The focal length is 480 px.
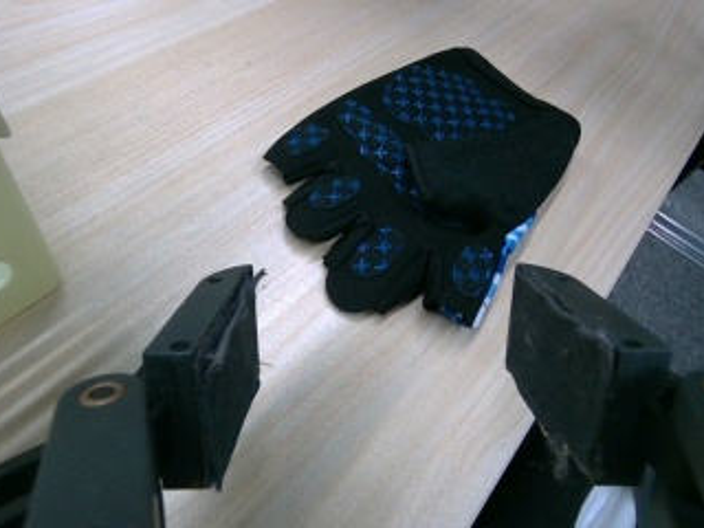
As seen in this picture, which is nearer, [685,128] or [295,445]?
[295,445]

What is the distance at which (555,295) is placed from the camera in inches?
3.27

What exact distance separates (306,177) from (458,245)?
0.056 metres

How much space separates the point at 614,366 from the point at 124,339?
114mm

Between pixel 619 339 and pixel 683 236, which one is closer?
pixel 619 339

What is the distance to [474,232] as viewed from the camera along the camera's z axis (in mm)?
157

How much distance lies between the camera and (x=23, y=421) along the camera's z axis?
111 mm

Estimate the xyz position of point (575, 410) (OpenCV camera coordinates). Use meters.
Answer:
(0.035, 0.023, 0.075)

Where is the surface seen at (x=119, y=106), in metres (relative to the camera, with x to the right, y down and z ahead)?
(-0.083, -0.056, 0.169)

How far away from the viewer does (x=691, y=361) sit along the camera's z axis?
948 millimetres

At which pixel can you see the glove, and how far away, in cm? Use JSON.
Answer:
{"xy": [432, 166], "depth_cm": 16.3}

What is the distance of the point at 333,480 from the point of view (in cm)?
11.9

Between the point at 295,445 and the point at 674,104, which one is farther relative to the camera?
the point at 674,104

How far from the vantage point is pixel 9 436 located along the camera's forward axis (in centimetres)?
10.9

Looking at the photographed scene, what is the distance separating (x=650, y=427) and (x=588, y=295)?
2.4 cm

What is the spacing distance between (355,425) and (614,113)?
0.197 m

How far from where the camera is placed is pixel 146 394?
6.6cm

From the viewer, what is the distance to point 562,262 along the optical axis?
0.171 m
